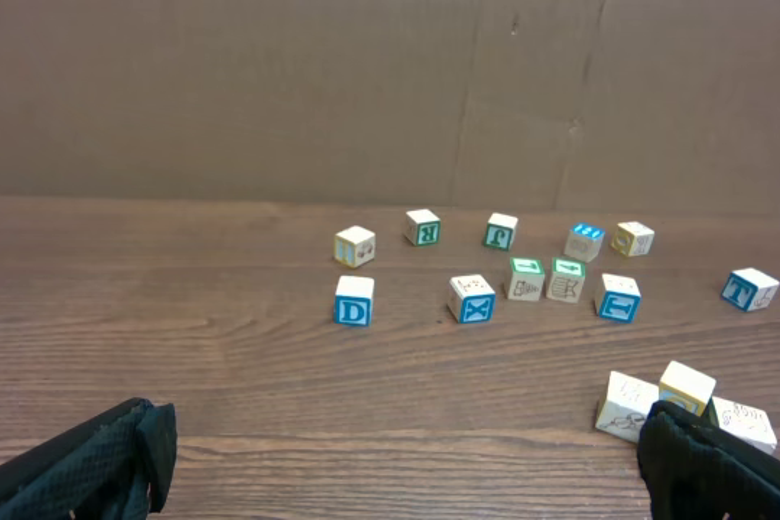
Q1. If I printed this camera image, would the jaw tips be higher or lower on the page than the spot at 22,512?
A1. higher

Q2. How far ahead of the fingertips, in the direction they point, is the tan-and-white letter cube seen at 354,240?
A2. 356 millimeters

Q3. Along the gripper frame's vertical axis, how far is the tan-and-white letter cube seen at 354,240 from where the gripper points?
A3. 114 millimeters down

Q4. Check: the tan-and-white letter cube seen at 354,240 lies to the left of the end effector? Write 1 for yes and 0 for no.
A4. 1

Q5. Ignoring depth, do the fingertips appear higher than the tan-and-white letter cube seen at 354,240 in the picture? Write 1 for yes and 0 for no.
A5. 0

